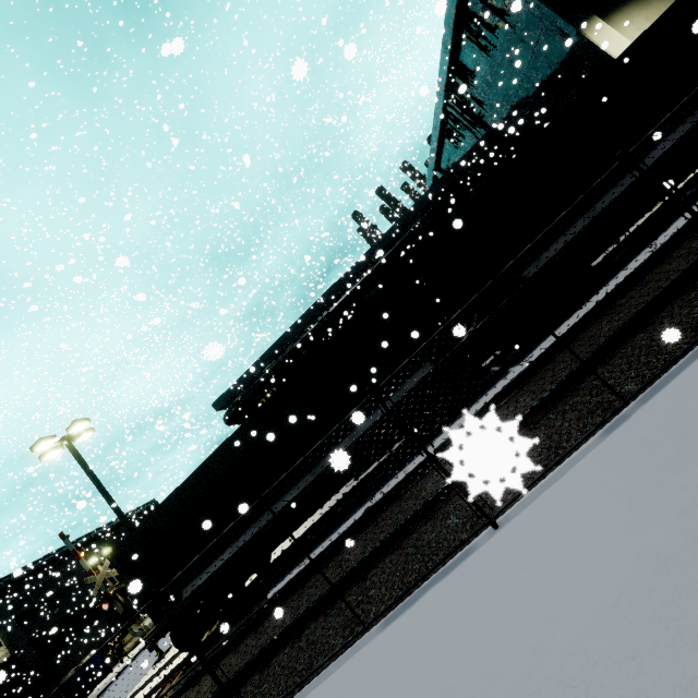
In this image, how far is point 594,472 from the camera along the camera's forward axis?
11.8 ft

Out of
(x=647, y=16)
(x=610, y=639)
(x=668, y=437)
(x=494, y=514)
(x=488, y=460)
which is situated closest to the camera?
(x=488, y=460)

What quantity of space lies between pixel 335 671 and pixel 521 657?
2.88 m

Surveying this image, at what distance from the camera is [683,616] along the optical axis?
2014 mm

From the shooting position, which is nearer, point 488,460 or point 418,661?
point 488,460

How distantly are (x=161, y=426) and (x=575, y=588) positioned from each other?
6791 mm

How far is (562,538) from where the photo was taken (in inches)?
126

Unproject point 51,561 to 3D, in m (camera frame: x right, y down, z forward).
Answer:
(-34.25, 24.45, 40.22)

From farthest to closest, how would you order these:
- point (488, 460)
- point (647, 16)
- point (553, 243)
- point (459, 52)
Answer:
1. point (459, 52)
2. point (647, 16)
3. point (553, 243)
4. point (488, 460)

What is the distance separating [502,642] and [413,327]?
25.1 ft

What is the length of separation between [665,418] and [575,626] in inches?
88.3

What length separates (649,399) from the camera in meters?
3.91

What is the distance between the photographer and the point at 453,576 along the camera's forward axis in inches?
159

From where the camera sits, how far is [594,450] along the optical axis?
390cm

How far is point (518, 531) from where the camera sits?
3.77 meters

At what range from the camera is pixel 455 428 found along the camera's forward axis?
8.94 m

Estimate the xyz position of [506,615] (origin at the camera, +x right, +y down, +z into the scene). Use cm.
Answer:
(134, 227, 296)

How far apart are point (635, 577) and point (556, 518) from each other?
1119 mm

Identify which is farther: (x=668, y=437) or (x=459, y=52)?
(x=459, y=52)

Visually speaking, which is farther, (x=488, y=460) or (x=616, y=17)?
(x=616, y=17)

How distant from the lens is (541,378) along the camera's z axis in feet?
22.5

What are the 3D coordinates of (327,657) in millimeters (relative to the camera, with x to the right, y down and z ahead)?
(-269, 3893, 4410)

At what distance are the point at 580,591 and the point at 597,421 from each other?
231cm
